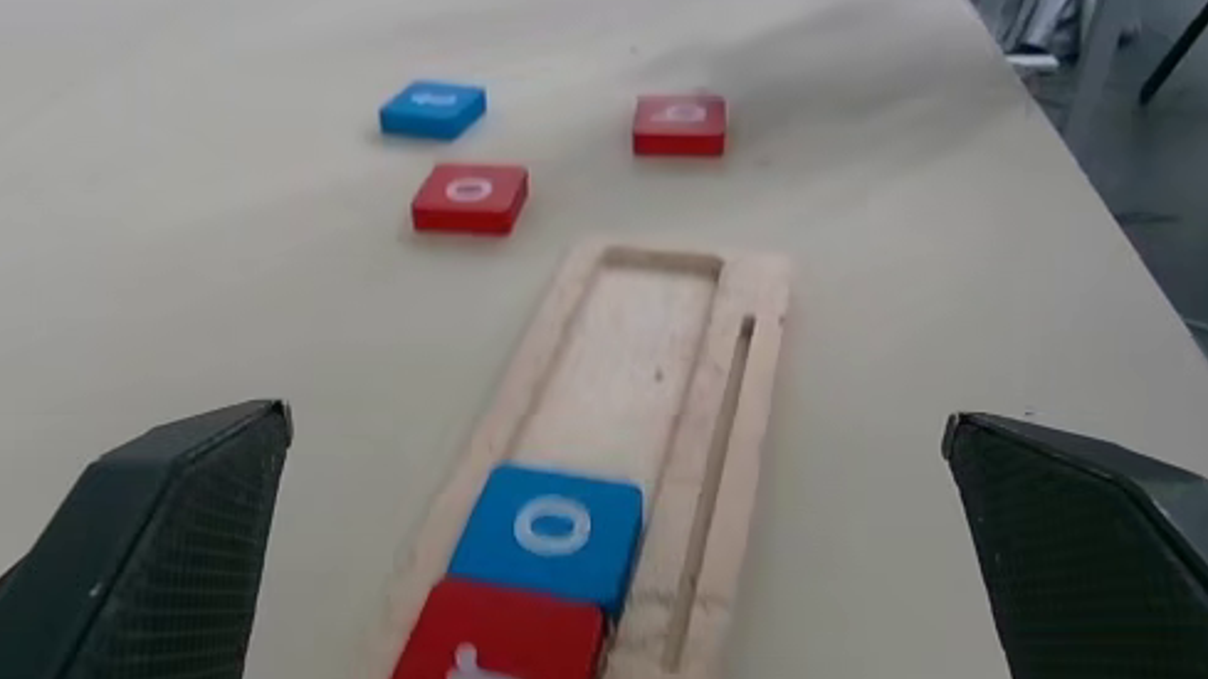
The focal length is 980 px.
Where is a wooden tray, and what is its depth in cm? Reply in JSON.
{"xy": [641, 374], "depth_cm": 23.9}
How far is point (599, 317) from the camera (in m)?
0.26
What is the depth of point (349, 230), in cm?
31.1
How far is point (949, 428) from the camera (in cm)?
10.5
